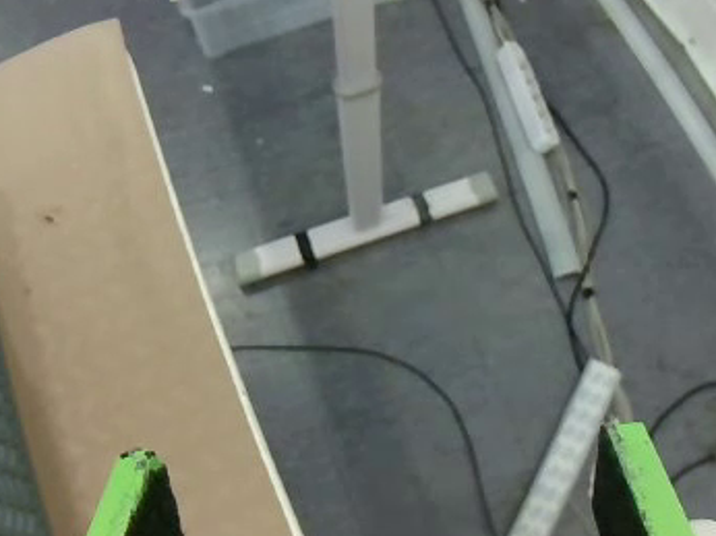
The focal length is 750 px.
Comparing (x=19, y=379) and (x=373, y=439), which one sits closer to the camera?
(x=19, y=379)

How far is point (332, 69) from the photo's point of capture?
5.111 feet

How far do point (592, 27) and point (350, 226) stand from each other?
73.2 centimetres

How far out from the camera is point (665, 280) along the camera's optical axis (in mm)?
1322

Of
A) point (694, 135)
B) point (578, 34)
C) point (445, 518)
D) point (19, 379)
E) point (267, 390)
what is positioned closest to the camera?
point (19, 379)

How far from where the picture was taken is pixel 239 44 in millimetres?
1594

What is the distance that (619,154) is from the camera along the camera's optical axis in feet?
4.71

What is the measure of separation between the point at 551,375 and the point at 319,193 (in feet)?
1.80

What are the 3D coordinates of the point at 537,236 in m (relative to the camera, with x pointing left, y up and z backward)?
(-0.332, 0.059, -1.375)

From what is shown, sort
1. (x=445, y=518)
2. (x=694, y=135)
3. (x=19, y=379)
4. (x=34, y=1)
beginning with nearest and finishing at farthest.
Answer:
(x=19, y=379) < (x=445, y=518) < (x=694, y=135) < (x=34, y=1)

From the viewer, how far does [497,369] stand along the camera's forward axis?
4.195 ft

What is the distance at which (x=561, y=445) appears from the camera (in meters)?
1.19

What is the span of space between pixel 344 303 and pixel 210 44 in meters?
0.66

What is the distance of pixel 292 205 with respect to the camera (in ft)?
4.68

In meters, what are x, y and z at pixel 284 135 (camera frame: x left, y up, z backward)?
(0.148, 0.265, -1.493)

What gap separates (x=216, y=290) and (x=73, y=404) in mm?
1008

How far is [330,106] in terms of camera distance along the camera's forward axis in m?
1.52

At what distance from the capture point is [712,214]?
54.03 inches

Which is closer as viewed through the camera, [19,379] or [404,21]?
[19,379]

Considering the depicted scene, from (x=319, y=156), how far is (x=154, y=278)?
1.10 metres

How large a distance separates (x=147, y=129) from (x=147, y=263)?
8.9 cm

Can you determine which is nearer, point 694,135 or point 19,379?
point 19,379

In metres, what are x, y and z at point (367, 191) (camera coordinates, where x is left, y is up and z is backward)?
(-0.015, 0.126, -1.239)
